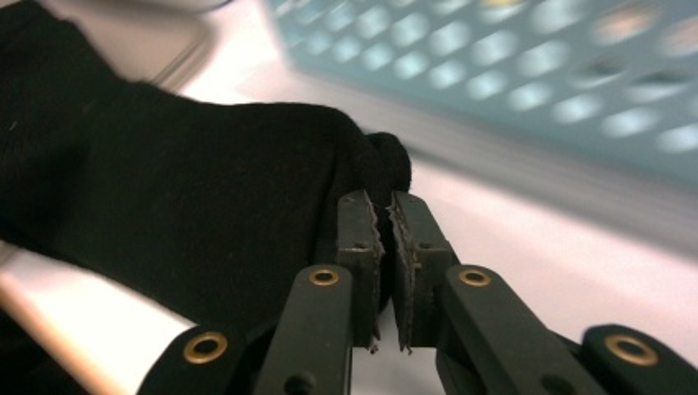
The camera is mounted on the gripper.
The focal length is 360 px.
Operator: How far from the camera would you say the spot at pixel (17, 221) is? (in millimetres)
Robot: 140 mm.
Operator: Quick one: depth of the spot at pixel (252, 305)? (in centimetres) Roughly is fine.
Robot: 9 cm.
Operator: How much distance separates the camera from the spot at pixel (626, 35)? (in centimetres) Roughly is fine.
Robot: 9 cm.
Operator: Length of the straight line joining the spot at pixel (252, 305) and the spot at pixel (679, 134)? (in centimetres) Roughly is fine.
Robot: 13 cm.
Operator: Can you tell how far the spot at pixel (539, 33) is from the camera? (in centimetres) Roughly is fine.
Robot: 10 cm.
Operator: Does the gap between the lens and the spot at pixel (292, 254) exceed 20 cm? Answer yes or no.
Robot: No.
